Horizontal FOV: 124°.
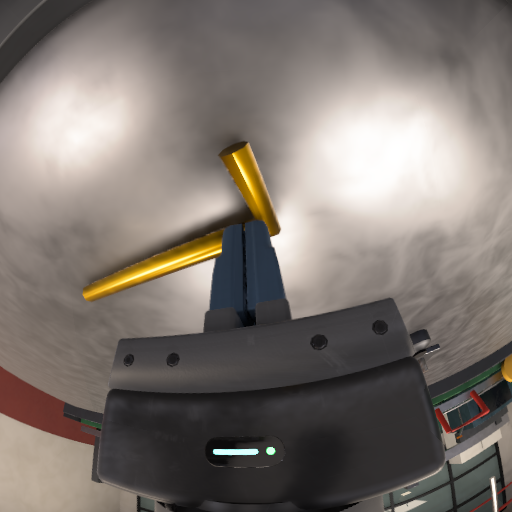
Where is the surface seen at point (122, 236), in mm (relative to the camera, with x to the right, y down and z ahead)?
(-92, -13, 145)

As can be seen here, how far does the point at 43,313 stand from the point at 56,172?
0.752 feet

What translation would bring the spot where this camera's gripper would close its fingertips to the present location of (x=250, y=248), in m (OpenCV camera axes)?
(0.000, 0.000, -0.028)

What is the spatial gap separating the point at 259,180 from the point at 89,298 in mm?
172

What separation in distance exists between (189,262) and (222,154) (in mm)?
70

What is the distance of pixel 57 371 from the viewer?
0.420m

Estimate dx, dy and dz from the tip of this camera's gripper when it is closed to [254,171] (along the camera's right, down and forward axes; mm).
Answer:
(1, -36, -24)

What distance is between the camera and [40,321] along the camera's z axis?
23.3 centimetres

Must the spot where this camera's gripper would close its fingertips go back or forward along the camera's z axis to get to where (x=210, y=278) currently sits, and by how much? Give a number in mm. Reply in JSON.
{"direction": "forward", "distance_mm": 47}

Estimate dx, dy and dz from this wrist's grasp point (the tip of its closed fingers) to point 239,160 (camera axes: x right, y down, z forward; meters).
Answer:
(-0.005, -0.040, -0.030)

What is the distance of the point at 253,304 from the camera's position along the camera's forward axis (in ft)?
0.269

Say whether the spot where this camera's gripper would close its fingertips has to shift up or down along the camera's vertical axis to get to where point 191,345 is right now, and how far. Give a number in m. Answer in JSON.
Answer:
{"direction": "down", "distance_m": 0.031}

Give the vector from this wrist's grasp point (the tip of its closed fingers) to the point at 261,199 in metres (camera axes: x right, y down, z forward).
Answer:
(0.005, -0.025, -0.014)

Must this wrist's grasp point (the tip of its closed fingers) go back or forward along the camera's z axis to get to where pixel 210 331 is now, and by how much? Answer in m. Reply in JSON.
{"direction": "back", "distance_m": 0.056}

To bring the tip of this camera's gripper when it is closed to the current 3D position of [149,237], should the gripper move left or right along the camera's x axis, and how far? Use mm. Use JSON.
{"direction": "left", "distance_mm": 69}

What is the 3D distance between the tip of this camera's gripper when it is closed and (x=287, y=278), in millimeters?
61

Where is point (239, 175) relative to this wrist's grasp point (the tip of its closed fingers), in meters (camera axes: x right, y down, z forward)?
(-0.006, -0.034, -0.025)

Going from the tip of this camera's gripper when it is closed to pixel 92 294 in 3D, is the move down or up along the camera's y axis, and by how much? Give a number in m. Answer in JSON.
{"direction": "down", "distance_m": 0.036}

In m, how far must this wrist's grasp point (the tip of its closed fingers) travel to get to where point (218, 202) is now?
0.033

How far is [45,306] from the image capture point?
20.5 cm
